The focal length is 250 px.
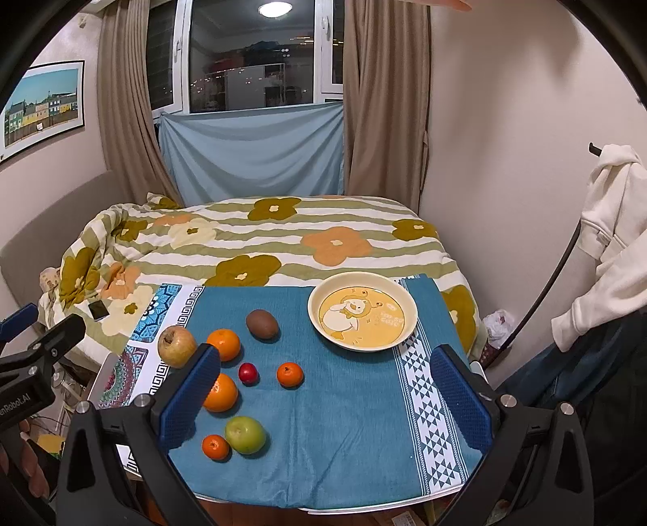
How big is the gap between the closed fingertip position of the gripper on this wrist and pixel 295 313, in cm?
35.1

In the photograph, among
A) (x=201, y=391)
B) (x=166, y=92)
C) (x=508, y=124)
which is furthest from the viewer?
(x=166, y=92)

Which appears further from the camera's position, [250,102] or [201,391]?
[250,102]

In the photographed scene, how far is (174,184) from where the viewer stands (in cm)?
148.1

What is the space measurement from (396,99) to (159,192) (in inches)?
69.26

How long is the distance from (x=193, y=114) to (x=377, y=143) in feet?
4.06

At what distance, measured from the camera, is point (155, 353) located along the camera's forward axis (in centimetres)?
37.3

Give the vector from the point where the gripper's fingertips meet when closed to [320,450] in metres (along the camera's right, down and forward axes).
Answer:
(-0.005, 0.193, 0.142)

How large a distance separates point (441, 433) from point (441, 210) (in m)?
1.26

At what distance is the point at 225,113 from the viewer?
50.22 inches

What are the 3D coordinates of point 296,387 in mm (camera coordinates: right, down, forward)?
(-42, 168, 349)

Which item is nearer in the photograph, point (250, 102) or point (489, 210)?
point (489, 210)

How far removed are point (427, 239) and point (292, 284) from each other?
61.9 centimetres

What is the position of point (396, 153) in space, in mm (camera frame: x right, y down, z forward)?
(474, -803, 1427)

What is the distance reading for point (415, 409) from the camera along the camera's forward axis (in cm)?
31.5

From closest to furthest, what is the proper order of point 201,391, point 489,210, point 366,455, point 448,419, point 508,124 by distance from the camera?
point 201,391, point 366,455, point 448,419, point 508,124, point 489,210

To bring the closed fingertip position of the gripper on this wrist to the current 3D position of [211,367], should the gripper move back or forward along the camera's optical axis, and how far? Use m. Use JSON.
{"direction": "back", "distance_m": 0.027}

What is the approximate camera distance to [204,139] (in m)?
1.35

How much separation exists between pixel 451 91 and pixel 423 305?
1218mm

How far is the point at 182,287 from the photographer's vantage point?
52.8cm

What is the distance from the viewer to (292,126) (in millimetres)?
1398

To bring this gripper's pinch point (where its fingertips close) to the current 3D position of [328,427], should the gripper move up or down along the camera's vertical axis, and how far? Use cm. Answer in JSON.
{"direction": "down", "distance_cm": 17.2}

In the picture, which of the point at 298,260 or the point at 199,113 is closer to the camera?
the point at 298,260

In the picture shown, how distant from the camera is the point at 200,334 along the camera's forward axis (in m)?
0.42

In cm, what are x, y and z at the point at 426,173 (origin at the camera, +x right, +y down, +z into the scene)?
(64.4, -64.9, 137.5)

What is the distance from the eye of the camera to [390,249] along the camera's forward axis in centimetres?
100.3

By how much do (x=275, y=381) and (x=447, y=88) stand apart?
1515 millimetres
